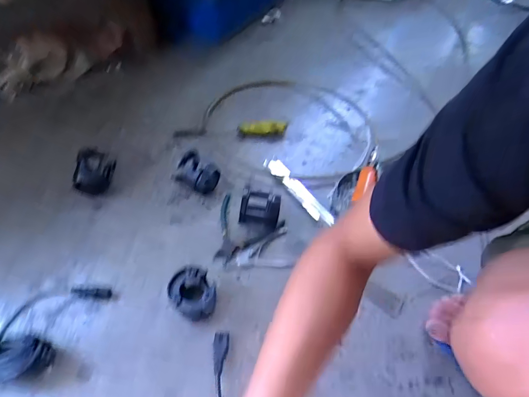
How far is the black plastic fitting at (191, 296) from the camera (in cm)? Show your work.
Endpoints: (193, 265), (193, 321)
Physical size ≈ 9.1 cm
Size in pixels = 321 − 265 = 56 px
Focal length ≈ 360 px
Depth = focal length × physical size / size in pixels = 360 × 9.1 / 56 = 58.5 cm
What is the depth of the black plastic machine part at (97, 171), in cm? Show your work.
Endpoints: (96, 148), (81, 192)
Physical size ≈ 9.6 cm
Size in pixels = √((96 − 81)² + (192 − 148)²) = 46 px
Depth = focal length × physical size / size in pixels = 360 × 9.6 / 46 = 75.1 cm
